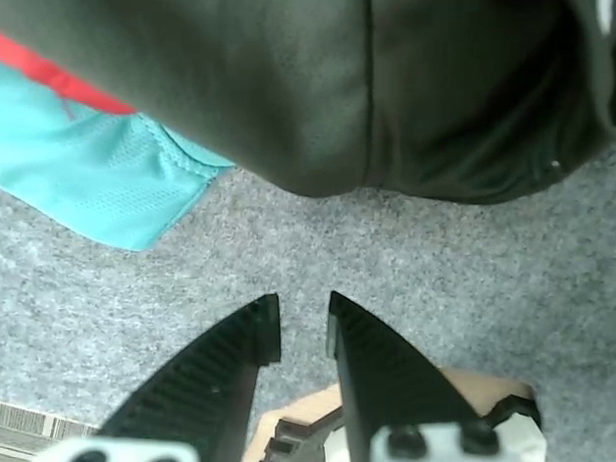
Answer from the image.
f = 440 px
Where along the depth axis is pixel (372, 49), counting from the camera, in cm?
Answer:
9.4 centimeters
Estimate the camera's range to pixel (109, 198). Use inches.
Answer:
5.4 inches
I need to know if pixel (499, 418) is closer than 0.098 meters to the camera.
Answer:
Nope
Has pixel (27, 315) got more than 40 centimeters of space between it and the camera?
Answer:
Nope
